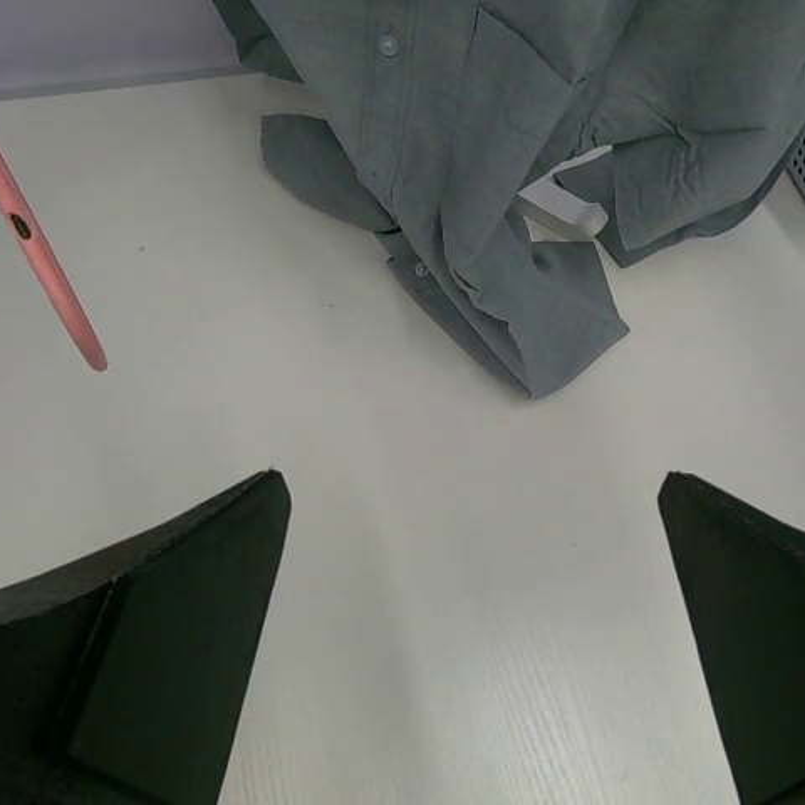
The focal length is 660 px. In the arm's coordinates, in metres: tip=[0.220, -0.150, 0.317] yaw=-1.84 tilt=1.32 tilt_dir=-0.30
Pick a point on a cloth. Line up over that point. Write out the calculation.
Cloth: at (455, 99)
Where the gripper would land: (426, 640)
Error right in the image: about -0.004 m
Error up in the image: about 0.286 m
Image right, in the arm's axes = (cos(yaw), sin(yaw)) = (cos(-1.84), sin(-1.84)) = (-0.266, -0.964)
Image up, in the arm's axes = (-sin(yaw), cos(yaw)) = (0.964, -0.266)
Move = error right * image right + error up * image up = -0.004 * (-0.266, -0.964) + 0.286 * (0.964, -0.266) = (0.277, -0.072) m
Goal = tip + move = (0.220, -0.150) + (0.277, -0.072) = (0.497, -0.222) m
Length of the move = sqrt(0.277^2 + (-0.072)^2) = 0.286 m
Lined up before moving (within 0.02 m)? 0.286 >= 0.02, so no
